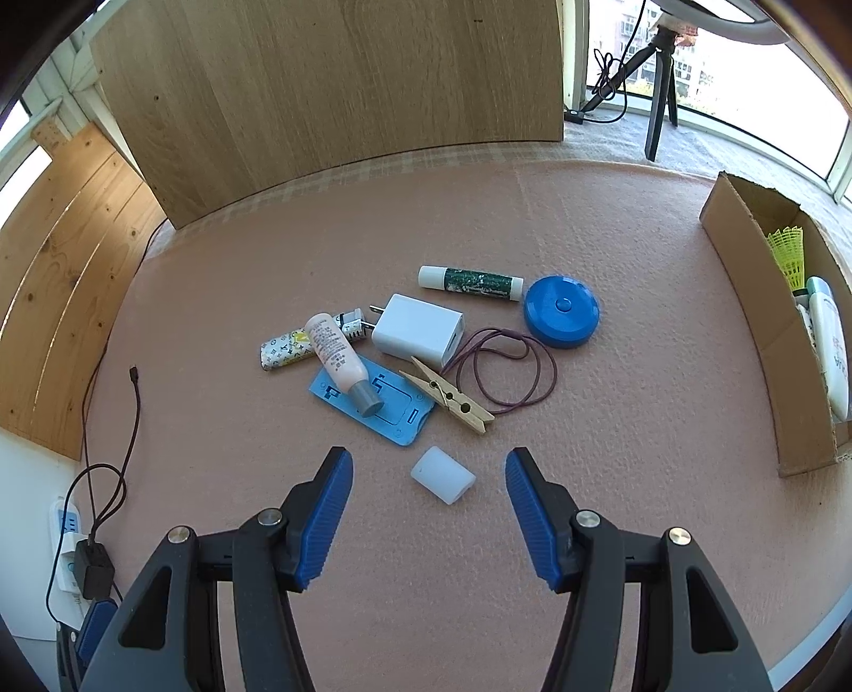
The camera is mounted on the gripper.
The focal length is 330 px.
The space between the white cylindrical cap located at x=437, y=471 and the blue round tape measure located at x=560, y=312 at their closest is 87 millimetres.
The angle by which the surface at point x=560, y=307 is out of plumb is 89 deg.
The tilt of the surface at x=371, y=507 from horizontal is 0 deg.
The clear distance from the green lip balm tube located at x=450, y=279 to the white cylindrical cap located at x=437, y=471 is 103 millimetres.
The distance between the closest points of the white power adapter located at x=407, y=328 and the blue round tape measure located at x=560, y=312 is 40 millimetres.
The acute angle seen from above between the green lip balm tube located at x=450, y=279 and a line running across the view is 16 deg.
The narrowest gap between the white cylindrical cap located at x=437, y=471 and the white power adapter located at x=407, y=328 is 44 millimetres.
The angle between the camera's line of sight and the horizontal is 62 deg.
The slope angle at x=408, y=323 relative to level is 2 deg.
